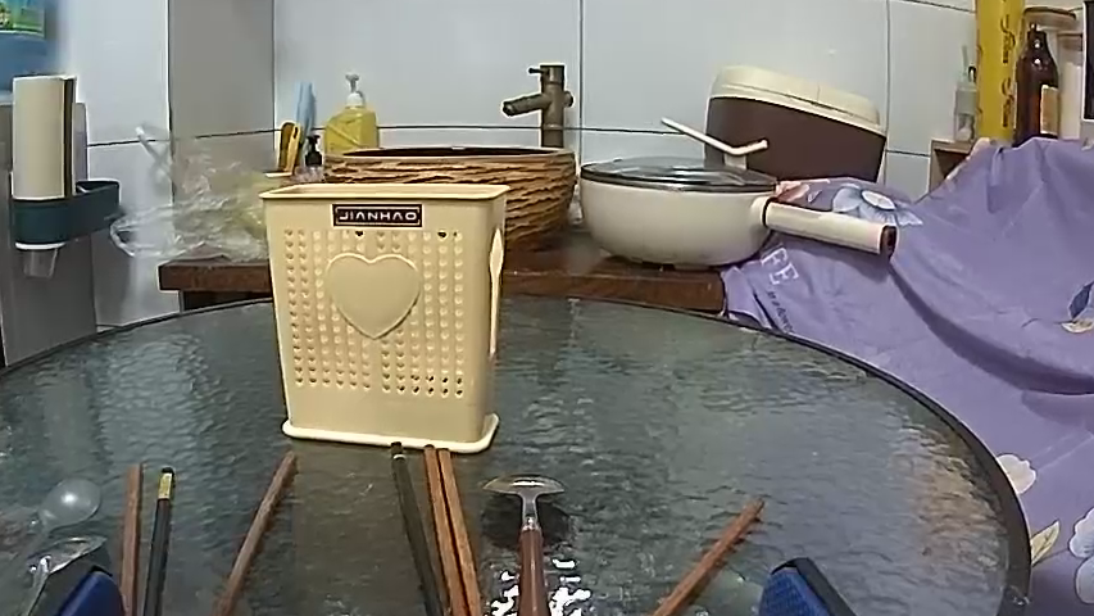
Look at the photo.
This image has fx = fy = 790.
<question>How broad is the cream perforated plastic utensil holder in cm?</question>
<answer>13.5 cm</answer>
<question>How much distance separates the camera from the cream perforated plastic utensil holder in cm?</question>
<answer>46.5 cm</answer>
